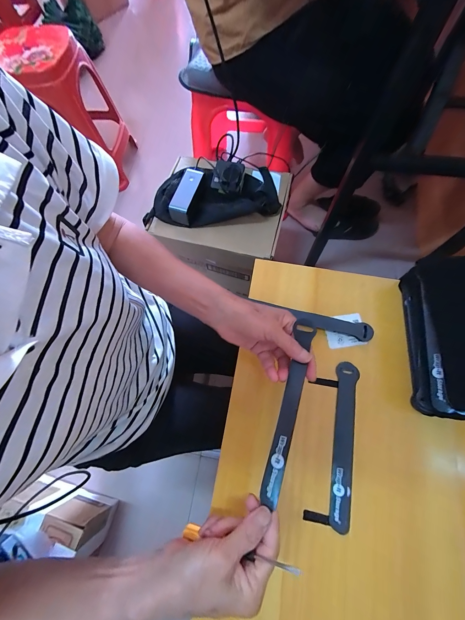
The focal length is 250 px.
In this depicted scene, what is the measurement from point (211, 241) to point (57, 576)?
0.58 m

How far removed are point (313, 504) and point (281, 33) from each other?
0.92 meters

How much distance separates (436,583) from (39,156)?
0.59m

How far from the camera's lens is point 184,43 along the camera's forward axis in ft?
6.67

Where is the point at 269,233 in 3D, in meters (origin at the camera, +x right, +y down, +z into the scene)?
(0.090, -0.185, 0.614)

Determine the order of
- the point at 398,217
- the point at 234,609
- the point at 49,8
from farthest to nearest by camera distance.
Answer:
the point at 49,8
the point at 398,217
the point at 234,609

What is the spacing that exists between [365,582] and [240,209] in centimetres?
67.1

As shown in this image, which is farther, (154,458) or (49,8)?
(49,8)

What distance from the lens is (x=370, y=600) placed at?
290mm

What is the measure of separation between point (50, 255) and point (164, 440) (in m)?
0.39

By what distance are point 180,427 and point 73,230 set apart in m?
0.38

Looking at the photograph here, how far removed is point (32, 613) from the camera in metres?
0.21

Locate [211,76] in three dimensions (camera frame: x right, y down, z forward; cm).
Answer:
(-5.7, -63.5, 68.6)

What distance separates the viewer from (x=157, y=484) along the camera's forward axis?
754mm

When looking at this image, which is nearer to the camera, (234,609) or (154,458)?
(234,609)

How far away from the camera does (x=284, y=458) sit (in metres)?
0.26

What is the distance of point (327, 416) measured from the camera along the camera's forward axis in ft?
1.14

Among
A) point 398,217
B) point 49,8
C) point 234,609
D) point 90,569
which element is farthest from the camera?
point 49,8

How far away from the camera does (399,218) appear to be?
1135 mm

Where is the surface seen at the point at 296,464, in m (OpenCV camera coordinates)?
(0.082, 0.199, 0.326)

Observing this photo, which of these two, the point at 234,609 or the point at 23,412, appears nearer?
the point at 23,412

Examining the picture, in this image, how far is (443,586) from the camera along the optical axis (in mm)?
288

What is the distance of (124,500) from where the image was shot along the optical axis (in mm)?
728
